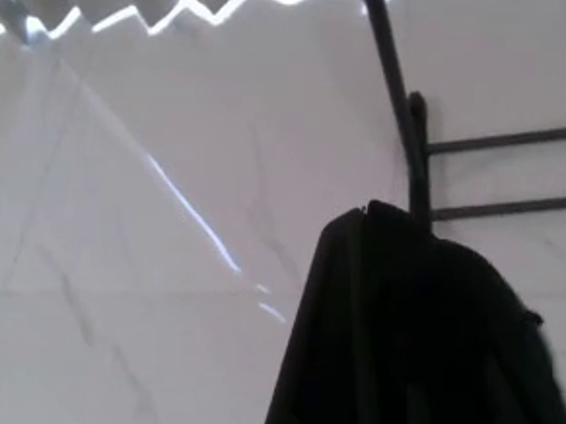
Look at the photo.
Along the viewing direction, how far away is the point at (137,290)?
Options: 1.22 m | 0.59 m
1.22 m
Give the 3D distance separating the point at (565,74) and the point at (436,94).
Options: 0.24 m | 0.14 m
0.24 m
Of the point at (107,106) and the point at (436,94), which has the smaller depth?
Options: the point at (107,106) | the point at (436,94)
the point at (436,94)
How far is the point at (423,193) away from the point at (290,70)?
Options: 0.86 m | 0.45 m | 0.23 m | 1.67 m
0.45 m
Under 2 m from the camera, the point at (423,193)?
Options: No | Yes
Yes
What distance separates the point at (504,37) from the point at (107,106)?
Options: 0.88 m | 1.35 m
0.88 m
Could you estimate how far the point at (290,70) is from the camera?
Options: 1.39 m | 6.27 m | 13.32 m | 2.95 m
1.39 m
